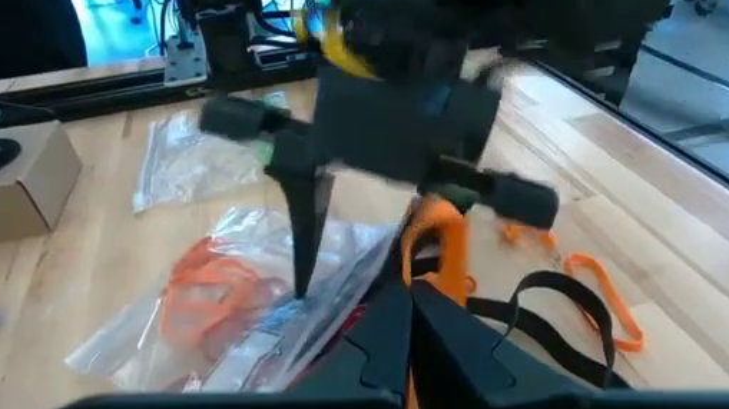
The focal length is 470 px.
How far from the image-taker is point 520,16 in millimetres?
182

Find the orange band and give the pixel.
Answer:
(436, 242)

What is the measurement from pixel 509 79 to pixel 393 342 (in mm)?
545

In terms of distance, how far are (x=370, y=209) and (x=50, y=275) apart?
24.4cm

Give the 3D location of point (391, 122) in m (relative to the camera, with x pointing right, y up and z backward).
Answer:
(0.010, 0.030, -0.172)

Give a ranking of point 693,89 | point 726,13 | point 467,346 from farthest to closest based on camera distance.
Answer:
point 726,13 > point 693,89 > point 467,346

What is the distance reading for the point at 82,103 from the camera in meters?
0.545

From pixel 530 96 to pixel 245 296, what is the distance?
0.386 m

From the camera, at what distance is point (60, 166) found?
0.415 meters

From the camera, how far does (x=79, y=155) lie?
0.478 meters

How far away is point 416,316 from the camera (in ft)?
0.277

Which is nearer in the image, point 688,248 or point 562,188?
point 688,248

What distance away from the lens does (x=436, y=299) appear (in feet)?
0.297

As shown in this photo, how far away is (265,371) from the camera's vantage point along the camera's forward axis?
237 mm

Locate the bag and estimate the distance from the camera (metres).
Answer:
[216, 292], 0.316 metres

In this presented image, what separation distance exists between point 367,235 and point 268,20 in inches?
14.72

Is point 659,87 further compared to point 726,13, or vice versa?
point 726,13

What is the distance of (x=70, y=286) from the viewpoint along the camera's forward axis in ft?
1.080

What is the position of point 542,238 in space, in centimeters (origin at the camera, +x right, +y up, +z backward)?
(13.0, -2.5, -33.7)
